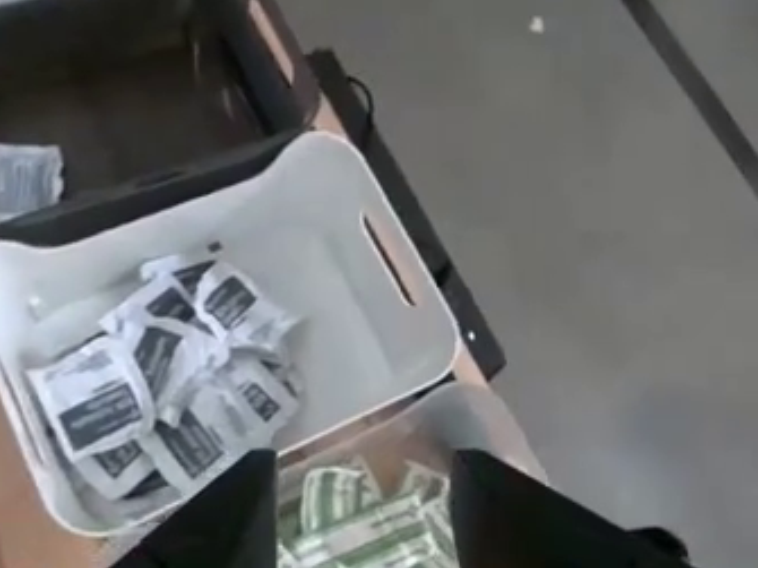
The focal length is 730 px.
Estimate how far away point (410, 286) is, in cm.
35.7
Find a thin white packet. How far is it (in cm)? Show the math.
Location: (93, 394)
Opposite edges: (72, 352), (119, 447)
Span in pixels = sqrt((119 - 72)**2 + (447 - 352)**2) = 106 px
Real span ~ 5.2 cm
Distance = focal length * real span / span in pixels = 730 * 5.2 / 106 = 35.8 cm
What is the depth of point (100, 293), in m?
0.392
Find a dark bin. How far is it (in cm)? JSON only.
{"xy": [118, 69], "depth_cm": 44.2}
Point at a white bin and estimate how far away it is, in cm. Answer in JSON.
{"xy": [295, 222], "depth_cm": 41.8}
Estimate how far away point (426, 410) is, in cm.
36.0
